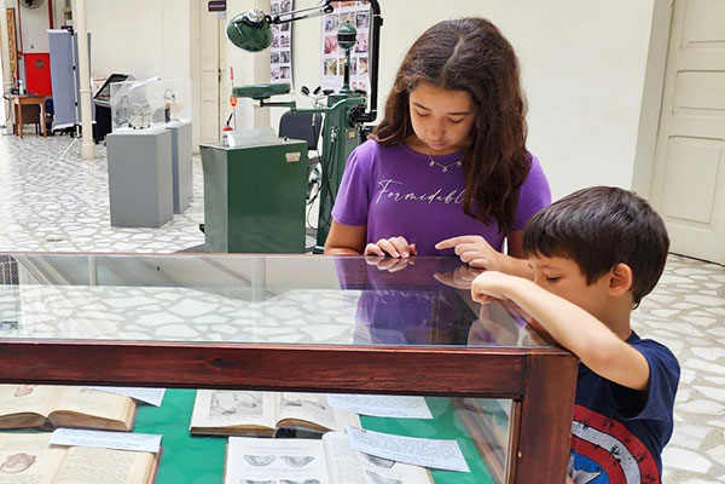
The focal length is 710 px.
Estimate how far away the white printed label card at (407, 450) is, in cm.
106.7
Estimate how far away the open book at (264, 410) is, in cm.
109.0
